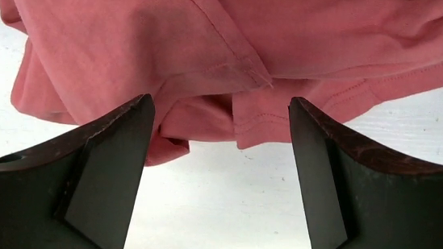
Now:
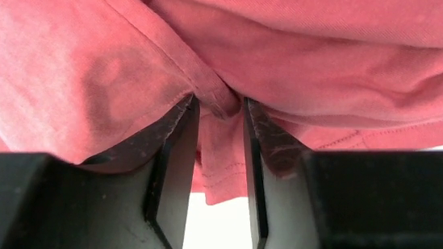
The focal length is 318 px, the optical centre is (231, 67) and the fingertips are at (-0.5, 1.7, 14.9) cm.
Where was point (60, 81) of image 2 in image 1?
[119, 40]
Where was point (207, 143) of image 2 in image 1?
[239, 97]
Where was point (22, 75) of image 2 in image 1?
[86, 34]
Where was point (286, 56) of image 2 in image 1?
[310, 11]
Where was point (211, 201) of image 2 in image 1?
[242, 146]
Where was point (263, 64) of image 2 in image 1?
[291, 21]
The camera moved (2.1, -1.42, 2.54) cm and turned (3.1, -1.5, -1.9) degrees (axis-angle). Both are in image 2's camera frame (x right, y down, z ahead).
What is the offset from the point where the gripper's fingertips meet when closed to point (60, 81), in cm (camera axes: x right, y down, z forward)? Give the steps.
Same point in image 1: (119, 40)
Lens distortion: small
With the camera's turn undone = (119, 40) rotated by (-3.1, 1.5, 1.9) degrees = (129, 54)
Shift in x = 129 - 60 = 69 px
Pixels from centre = 129 - 231 = -102 px
Depth = (focal length * move right - pixels from centre * move ahead) / shift = (318 * 2.1 - (-102) * 2.54) / 69 = (667.8 - (-259.08)) / 69 = 926.88 / 69 = 13.4 cm
Right of the camera = (x - centre x) * depth / focal length = (60 - 231) * 13.4 / 318 = -7.2 cm
Down from the camera = (y - centre y) * depth / focal length = (81 - 67) * 13.4 / 318 = 0.6 cm
From the fingertips = (right, down, depth) - fingertips = (-7.2, 0.6, 13.4) - (-0.5, 1.7, 14.9) = (-6.7, -1.1, -1.5) cm
Between the fingers? no
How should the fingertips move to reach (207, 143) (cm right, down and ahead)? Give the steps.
Same point in image 1: (239, 97)
Lens distortion: small
With the camera's turn undone = (239, 97) rotated by (-3.1, 1.5, 1.9) degrees = (246, 115)
Shift in x = 246 - 207 = 39 px
Pixels from centre = 246 - 231 = 15 px
Depth = (focal length * move right - pixels from centre * move ahead) / shift = (318 * 2.1 - 15 * 2.54) / 39 = (667.8 - 38.1) / 39 = 629.7 / 39 = 16.1 cm
Right of the camera = (x - centre x) * depth / focal length = (207 - 231) * 16.1 / 318 = -1.2 cm
Down from the camera = (y - centre y) * depth / focal length = (143 - 67) * 16.1 / 318 = 3.8 cm
From the fingertips = (right, down, depth) - fingertips = (-1.2, 3.8, 16.1) - (-0.5, 1.7, 14.9) = (-0.7, 2.1, 1.2) cm
Between the fingers? no
